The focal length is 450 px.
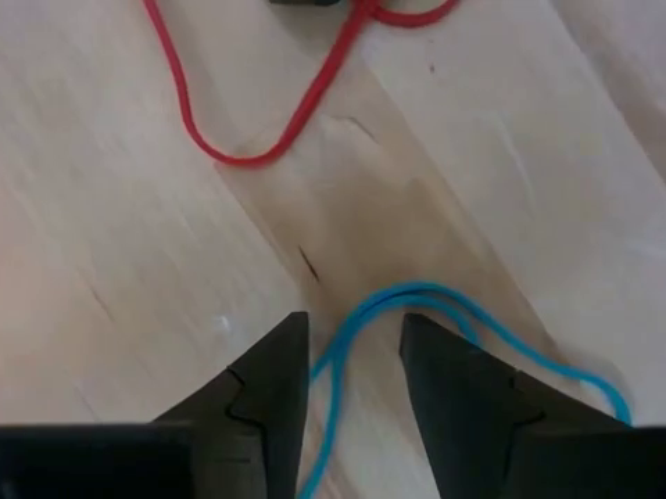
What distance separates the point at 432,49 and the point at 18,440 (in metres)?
0.08

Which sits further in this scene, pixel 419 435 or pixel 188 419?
pixel 419 435

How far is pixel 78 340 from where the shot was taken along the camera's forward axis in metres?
0.08

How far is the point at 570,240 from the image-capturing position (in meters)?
0.09

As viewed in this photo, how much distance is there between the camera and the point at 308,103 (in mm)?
80

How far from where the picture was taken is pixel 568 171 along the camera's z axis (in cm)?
8.5

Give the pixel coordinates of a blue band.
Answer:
(429,291)

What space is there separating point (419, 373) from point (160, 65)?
0.07m

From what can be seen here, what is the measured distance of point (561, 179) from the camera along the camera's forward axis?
85 millimetres

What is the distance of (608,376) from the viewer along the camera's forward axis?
0.299 ft

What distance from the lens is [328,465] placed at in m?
0.09

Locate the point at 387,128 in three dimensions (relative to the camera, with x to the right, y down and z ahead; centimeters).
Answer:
(1.0, -2.2, 8.2)

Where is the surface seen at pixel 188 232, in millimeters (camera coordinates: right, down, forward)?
(-27, -3, 81)

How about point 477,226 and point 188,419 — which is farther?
point 477,226

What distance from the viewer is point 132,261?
8.1cm

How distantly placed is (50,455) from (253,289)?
0.167ft

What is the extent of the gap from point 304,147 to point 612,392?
7.8 centimetres
